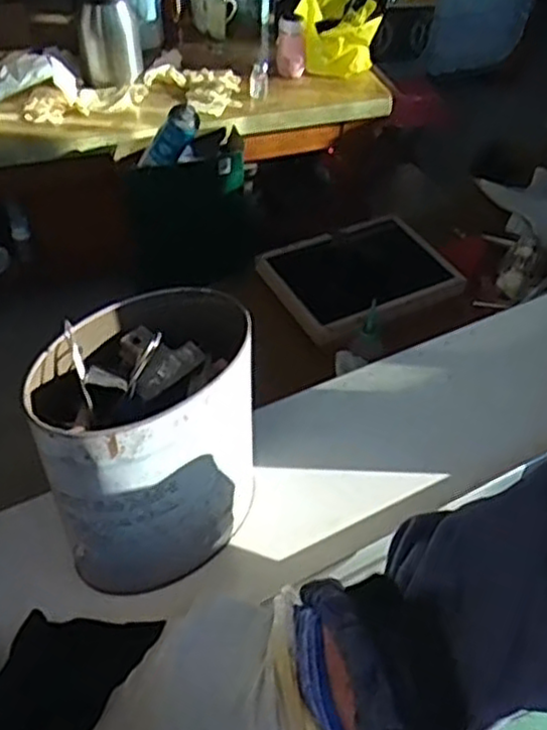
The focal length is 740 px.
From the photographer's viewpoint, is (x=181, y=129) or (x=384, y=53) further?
(x=384, y=53)

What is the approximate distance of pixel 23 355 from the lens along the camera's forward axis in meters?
1.907

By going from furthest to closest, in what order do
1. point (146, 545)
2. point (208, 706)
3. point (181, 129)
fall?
point (181, 129) > point (146, 545) > point (208, 706)

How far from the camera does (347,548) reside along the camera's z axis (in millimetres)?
445

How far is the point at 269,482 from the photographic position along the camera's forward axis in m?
0.475

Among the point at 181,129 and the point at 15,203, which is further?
the point at 15,203

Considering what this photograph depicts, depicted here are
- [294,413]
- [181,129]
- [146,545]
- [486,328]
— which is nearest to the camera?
[146,545]

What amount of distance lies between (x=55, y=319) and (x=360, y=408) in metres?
1.484

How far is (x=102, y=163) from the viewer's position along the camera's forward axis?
1.611 m

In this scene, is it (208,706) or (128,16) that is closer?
(208,706)

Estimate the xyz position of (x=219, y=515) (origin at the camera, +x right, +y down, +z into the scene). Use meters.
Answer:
(-0.030, 0.085, 0.421)

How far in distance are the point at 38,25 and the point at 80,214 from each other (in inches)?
21.66

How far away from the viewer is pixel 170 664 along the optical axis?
0.310 meters

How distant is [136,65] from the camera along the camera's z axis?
1703 mm

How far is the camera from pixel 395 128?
1976 millimetres

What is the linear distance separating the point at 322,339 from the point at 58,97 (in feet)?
3.350

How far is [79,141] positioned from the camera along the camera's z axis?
1.580 m

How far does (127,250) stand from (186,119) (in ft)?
1.442

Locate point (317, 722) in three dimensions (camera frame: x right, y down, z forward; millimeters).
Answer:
(17, 138, 286)

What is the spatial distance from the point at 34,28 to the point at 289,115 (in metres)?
0.683

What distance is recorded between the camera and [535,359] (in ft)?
1.880

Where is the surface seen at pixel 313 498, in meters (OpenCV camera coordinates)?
(0.026, 0.084, 0.470)

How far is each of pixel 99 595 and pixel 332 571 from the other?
0.433ft
